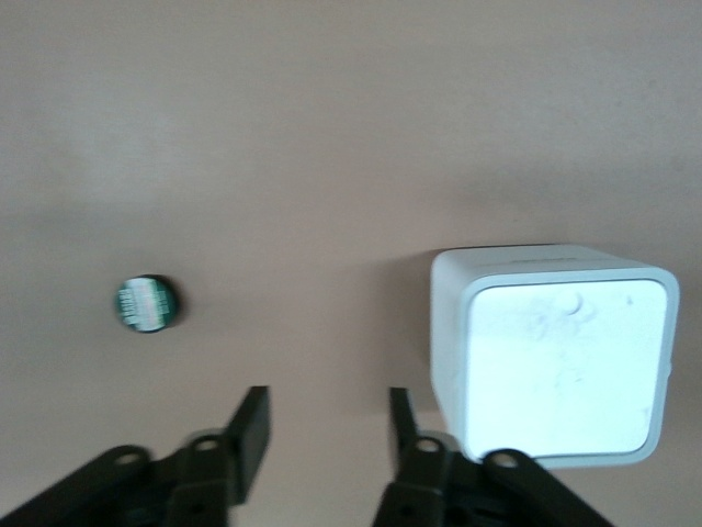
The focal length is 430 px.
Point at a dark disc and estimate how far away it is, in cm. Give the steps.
Location: (145, 303)
Edges: (148, 276), (148, 333)
Size in pixels = 333 - 276 = 57 px
Real size ≈ 5.2 cm
Distance = focal length * real size / size in pixels = 430 * 5.2 / 57 = 39.2 cm
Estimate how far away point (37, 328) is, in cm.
39.7
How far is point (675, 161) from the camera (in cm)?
36.8
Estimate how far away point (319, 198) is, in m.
0.372
